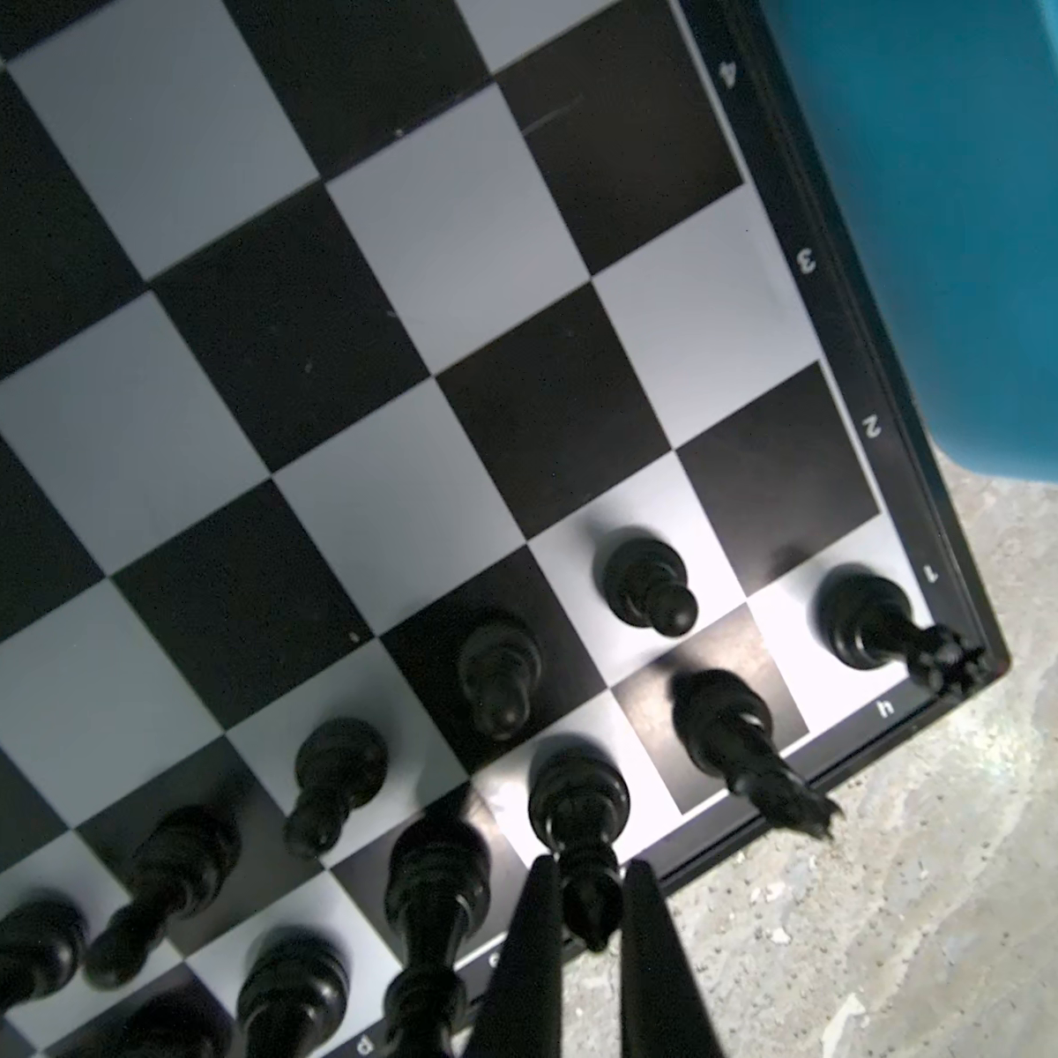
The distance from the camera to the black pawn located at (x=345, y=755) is 10 cm.
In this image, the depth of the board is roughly 10 cm.
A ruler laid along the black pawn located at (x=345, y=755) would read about 2 cm.
